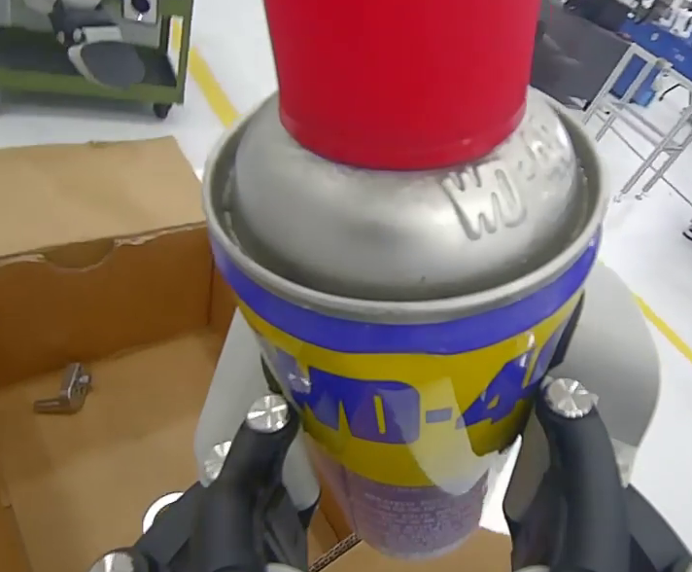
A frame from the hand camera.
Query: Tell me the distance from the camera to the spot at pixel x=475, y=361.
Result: 0.07 meters.
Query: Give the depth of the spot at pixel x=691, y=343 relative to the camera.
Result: About 1.87 meters.
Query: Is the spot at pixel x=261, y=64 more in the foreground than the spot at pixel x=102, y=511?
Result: No
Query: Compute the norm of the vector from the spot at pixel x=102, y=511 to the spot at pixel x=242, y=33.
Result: ~2.61 meters
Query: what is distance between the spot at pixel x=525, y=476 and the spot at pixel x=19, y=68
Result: It's about 1.83 meters.
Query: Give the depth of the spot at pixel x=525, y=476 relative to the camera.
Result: It's roughly 0.09 meters from the lens.
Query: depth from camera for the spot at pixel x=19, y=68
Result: Estimated at 1.47 meters.
